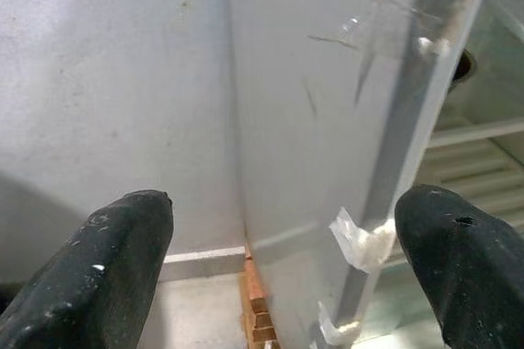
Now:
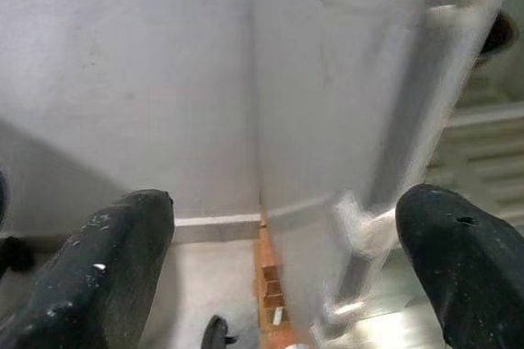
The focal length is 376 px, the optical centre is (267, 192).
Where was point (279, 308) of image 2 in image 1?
[269, 342]
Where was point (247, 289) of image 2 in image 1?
[235, 324]
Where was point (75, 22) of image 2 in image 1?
[58, 65]
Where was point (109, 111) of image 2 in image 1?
[91, 151]
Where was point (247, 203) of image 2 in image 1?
[231, 237]
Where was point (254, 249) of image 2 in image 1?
[240, 282]
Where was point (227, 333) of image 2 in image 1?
out of view
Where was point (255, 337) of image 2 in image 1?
out of view
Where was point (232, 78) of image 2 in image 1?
[213, 114]
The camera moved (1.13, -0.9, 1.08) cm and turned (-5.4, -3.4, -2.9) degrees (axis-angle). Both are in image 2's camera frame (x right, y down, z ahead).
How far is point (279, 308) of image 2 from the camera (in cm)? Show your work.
In image 1: (269, 342)
Lens distortion: small
With the camera's turn undone = (269, 342) rotated by (5.4, 3.4, 2.9) degrees = (284, 303)
Disparity in x = 284 - 279 = 5 px, too small to triangulate
Depth by eye: about 77.1 cm
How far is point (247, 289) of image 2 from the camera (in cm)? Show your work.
In image 1: (235, 324)
Lens distortion: small
With the camera's turn undone = (235, 324) rotated by (5.4, 3.4, 2.9) degrees = (252, 284)
Disparity in x = 252 - 247 = 5 px, too small to triangulate
Depth by eye: about 87.7 cm
